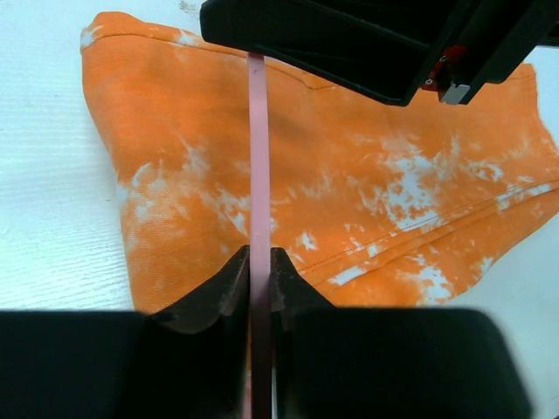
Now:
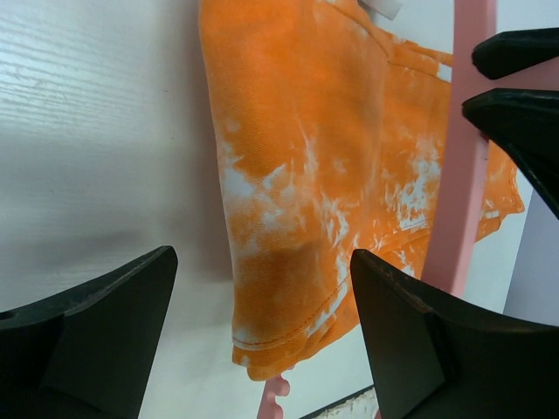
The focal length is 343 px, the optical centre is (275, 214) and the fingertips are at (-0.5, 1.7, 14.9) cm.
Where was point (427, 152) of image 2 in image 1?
[403, 150]
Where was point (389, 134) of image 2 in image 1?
[340, 145]
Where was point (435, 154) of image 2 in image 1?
[415, 149]
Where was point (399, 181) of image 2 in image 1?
[377, 183]
